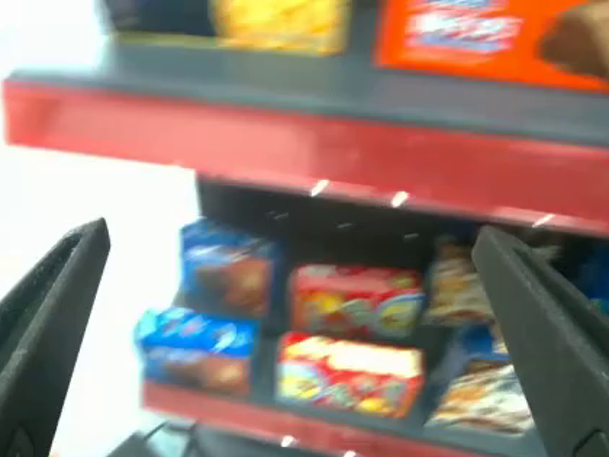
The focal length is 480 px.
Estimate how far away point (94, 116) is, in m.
0.278
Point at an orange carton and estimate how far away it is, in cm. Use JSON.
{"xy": [606, 45], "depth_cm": 24.1}
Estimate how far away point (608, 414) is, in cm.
7.6
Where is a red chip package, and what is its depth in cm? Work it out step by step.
Location: (338, 375)
Endpoints: (276, 365), (420, 385)
Size in the image = √((420 - 276)² + (385 - 365)²) = 145 px
Actual size ≈ 15.1 cm
Depth = focal length × actual size / size in the image = 480 × 15.1 / 145 = 50.0 cm
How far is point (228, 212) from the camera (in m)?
0.617
